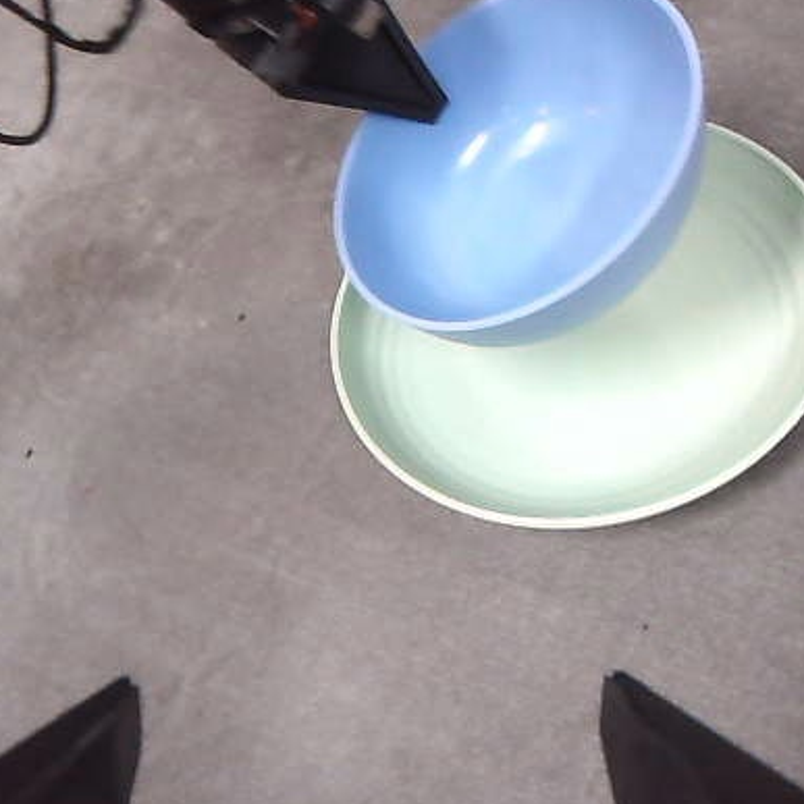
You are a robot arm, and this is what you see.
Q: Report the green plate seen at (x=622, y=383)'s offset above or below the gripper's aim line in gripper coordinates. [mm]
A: down 28 millimeters
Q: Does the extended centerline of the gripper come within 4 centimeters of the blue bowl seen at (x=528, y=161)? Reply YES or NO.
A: NO
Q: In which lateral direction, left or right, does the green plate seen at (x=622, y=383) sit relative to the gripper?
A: right
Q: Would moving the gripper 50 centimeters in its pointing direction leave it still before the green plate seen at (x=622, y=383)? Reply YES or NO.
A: NO
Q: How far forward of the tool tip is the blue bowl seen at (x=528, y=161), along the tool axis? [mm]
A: roughly 305 millimeters
